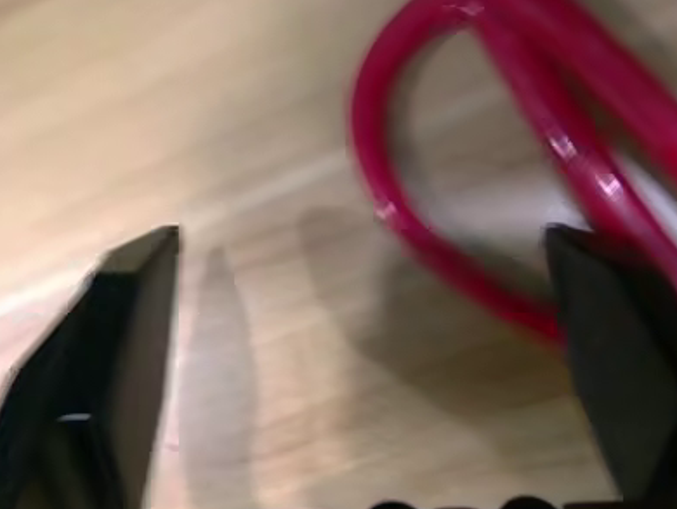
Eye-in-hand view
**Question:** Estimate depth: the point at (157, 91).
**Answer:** 15.6 cm.

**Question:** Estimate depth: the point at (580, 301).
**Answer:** 11.4 cm.

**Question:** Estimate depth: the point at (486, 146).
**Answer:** 14.3 cm.

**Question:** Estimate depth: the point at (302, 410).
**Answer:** 15.6 cm.

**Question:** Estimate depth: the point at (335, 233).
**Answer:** 15.1 cm.

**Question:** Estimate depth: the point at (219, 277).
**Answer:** 15.8 cm.

